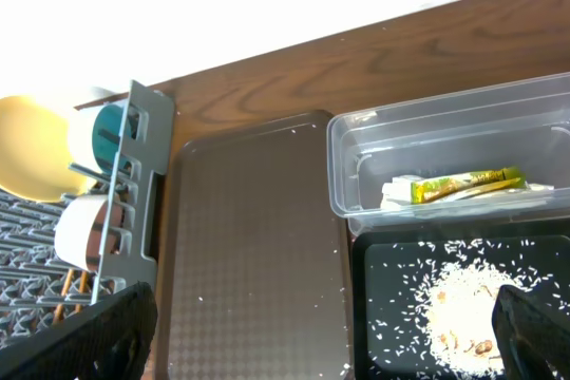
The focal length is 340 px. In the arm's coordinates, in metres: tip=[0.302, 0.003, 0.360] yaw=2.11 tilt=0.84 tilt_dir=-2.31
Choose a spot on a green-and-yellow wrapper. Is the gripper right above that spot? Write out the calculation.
Green-and-yellow wrapper: at (432, 189)
Spot straight below the gripper: (411, 319)
Error right in the image ≈ 0.040 m
Error up in the image ≈ 0.152 m
Image right, in the arm's axes = (cos(yaw), sin(yaw)) = (cos(2.11), sin(2.11)) = (-0.513, 0.858)
Image up, in the arm's axes = (-sin(yaw), cos(yaw)) = (-0.858, -0.513)
Move = error right × image right + error up × image up = 0.040 × (-0.513, 0.858) + 0.152 × (-0.858, -0.513) = (-0.151, -0.044) m
New position = tip + move = (0.302, 0.003) + (-0.151, -0.044) = (0.151, -0.041) m
Length of the move = √((-0.151)² + (-0.044)²) = 0.157 m
Lined up (within 0.02 m)? 0.157 ≥ 0.02, so no
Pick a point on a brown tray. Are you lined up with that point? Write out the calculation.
Brown tray: at (255, 315)
Spot straight below the gripper: (411, 319)
Error right in the image ≈ -0.212 m
Error up in the image ≈ 0.004 m
Image right, in the arm's axes = (cos(yaw), sin(yaw)) = (cos(2.11), sin(2.11)) = (-0.513, 0.858)
Image up, in the arm's axes = (-sin(yaw), cos(yaw)) = (-0.858, -0.513)
Move = error right × image right + error up × image up = -0.212 × (-0.513, 0.858) + 0.004 × (-0.858, -0.513) = (0.105, -0.184) m
New position = tip + move = (0.302, 0.003) + (0.105, -0.184) = (0.407, -0.181) m
Length of the move = √(0.105² + (-0.184)²) = 0.212 m
Lined up (within 0.02 m)? 0.212 ≥ 0.02, so no
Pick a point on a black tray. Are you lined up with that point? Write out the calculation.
Black tray: at (568, 238)
Spot straight below the gripper: (411, 319)
Error right in the image ≈ 0.185 m
Error up in the image ≈ 0.089 m
Image right, in the arm's axes = (cos(yaw), sin(yaw)) = (cos(2.11), sin(2.11)) = (-0.513, 0.858)
Image up, in the arm's axes = (-sin(yaw), cos(yaw)) = (-0.858, -0.513)
Move = error right × image right + error up × image up = 0.185 × (-0.513, 0.858) + 0.089 × (-0.858, -0.513) = (-0.171, 0.113) m
New position = tip + move = (0.302, 0.003) + (-0.171, 0.113) = (0.131, 0.116) m
Length of the move = √((-0.171)² + 0.113²) = 0.205 m
Lined up (within 0.02 m)? 0.205 ≥ 0.02, so no
